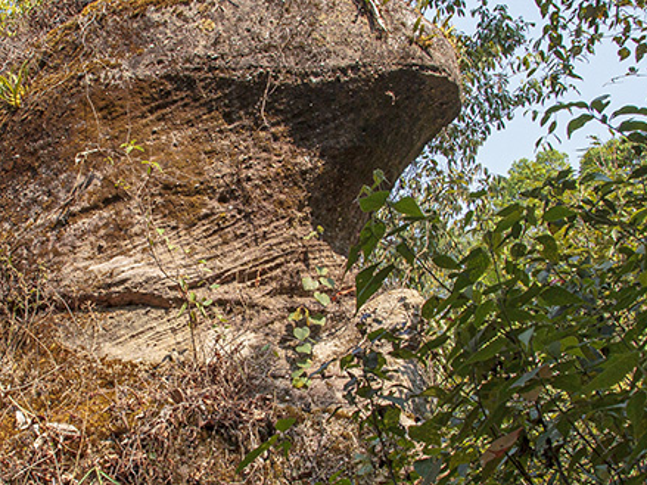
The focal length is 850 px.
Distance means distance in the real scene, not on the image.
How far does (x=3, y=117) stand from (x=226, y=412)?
2503mm

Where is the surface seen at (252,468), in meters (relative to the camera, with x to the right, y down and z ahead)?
(-0.34, 1.06, 3.94)

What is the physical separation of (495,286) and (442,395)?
277 millimetres

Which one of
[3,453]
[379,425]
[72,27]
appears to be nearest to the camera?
[379,425]

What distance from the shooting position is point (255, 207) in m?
5.27

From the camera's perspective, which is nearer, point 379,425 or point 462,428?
point 462,428

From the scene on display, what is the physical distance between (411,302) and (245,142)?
56.5 inches

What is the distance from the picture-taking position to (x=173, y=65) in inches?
207

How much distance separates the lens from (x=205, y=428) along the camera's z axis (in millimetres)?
4162

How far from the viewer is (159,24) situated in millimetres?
5429

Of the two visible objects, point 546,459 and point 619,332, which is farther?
point 619,332

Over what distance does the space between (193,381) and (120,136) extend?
5.61ft

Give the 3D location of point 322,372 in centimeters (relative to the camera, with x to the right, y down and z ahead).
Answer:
(-1, 61, 400)

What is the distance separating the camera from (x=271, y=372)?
14.8ft

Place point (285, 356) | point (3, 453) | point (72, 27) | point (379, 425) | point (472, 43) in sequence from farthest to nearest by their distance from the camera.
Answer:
point (472, 43)
point (72, 27)
point (285, 356)
point (3, 453)
point (379, 425)

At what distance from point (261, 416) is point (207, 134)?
1926 millimetres

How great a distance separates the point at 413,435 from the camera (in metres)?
2.01

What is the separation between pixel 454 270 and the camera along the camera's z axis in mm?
2186

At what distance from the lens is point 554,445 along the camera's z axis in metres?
2.06

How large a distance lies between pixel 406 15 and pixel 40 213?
276 cm

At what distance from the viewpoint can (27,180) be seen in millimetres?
5102

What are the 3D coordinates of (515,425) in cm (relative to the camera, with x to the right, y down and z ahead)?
(40, 40, 188)

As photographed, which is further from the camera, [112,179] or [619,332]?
[112,179]
